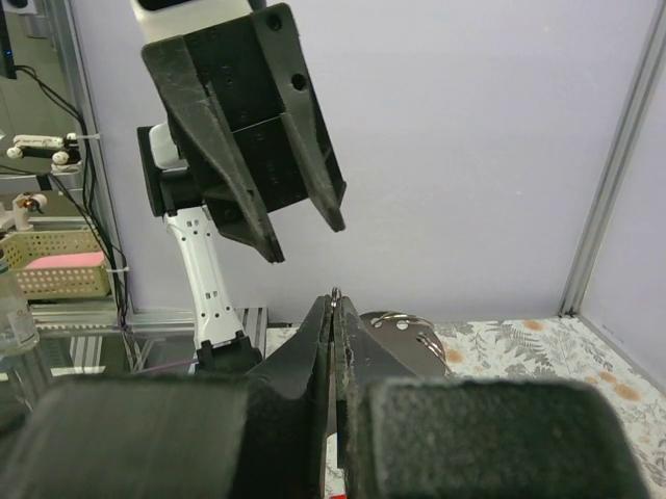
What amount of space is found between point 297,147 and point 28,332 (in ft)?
2.600

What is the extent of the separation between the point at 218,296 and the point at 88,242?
736mm

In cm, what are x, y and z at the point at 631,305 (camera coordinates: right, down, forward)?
(60.3, 10.4, 82.5)

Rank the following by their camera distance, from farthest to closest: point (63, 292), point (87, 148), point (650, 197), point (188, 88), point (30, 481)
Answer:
point (63, 292) > point (650, 197) > point (87, 148) > point (188, 88) > point (30, 481)

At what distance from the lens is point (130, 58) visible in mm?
670

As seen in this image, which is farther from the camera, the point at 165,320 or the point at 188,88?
the point at 165,320

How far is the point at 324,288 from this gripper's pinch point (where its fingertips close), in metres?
0.754

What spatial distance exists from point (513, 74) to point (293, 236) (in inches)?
20.59

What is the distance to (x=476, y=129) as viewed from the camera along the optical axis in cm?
79.1

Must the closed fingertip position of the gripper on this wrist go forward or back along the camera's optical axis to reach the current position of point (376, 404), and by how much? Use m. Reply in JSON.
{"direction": "back", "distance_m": 0.113}

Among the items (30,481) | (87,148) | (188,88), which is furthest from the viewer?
(87,148)

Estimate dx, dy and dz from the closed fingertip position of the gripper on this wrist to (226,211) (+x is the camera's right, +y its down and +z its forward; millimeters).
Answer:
(-60, -42, 76)

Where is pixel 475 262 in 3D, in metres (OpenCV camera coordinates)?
(0.312, 0.019, 0.919)

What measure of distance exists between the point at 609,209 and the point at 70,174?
3.517ft

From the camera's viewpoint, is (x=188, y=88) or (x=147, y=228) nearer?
(x=188, y=88)

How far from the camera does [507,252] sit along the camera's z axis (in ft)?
3.011

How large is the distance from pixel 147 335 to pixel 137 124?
418 mm

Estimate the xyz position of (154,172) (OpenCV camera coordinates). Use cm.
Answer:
(-24.4, -11.0, 54.4)

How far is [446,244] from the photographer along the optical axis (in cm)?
89.2

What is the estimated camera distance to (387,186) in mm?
821

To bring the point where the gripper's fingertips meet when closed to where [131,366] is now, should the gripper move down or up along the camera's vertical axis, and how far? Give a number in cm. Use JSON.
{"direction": "down", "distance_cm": 18.6}

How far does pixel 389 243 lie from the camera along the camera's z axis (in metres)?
0.875

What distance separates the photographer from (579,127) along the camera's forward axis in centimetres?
81.2

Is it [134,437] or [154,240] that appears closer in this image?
[134,437]

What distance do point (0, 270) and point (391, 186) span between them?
71.2cm

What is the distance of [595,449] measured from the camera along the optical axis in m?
0.031

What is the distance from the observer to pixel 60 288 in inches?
35.01
